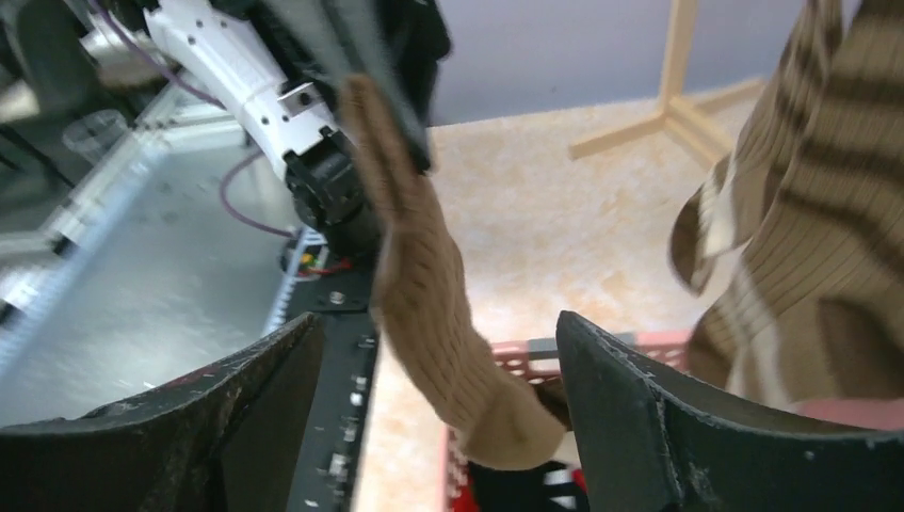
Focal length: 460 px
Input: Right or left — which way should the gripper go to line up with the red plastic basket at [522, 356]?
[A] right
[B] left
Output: A
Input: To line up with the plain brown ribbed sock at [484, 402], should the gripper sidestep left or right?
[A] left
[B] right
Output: B
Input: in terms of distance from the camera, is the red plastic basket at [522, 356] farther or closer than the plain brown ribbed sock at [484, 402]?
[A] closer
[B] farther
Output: B
